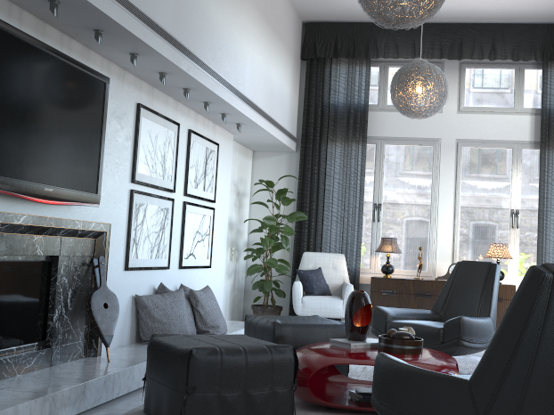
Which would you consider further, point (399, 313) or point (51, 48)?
point (399, 313)

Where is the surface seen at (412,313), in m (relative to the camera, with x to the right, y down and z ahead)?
(1.02, 0.79, 5.88)

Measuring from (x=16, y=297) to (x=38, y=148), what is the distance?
73 cm

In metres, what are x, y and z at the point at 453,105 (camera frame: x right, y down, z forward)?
(1.86, -1.07, 8.21)

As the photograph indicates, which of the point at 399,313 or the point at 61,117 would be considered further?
the point at 399,313

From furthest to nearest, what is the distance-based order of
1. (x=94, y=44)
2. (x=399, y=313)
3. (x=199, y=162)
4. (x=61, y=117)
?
(x=199, y=162) > (x=399, y=313) > (x=94, y=44) > (x=61, y=117)

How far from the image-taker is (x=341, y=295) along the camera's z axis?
8.06 m

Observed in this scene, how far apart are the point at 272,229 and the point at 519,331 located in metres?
5.28

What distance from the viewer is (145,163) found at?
5.33 meters

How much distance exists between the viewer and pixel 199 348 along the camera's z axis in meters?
3.50

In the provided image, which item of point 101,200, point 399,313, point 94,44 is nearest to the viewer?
point 94,44

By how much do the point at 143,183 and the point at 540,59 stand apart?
4637mm

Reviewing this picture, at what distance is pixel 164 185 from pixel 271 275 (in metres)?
2.58

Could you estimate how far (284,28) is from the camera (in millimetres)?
7648

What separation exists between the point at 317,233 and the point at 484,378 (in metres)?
5.86

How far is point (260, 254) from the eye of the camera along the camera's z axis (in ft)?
25.7

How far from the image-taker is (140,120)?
521 centimetres

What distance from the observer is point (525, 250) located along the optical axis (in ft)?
26.2

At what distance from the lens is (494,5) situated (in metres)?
7.53

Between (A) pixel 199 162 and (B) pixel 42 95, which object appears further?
(A) pixel 199 162

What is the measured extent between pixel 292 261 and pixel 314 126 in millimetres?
1450

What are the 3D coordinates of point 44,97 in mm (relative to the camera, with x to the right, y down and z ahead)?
(-1101, -522, 3791)

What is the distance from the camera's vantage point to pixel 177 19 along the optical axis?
4.73 meters
